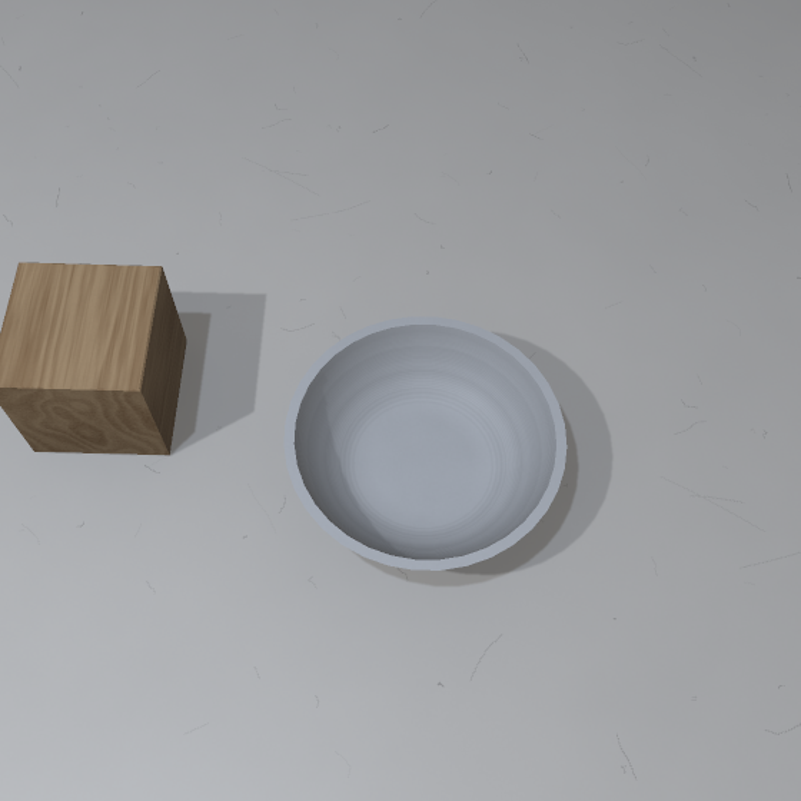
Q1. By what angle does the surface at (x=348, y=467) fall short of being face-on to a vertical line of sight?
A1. 21 degrees

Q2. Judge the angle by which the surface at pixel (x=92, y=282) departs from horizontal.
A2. 0 degrees

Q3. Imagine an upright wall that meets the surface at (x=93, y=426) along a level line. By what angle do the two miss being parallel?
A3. 0 degrees

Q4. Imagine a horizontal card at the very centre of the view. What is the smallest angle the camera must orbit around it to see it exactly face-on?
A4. 28 degrees

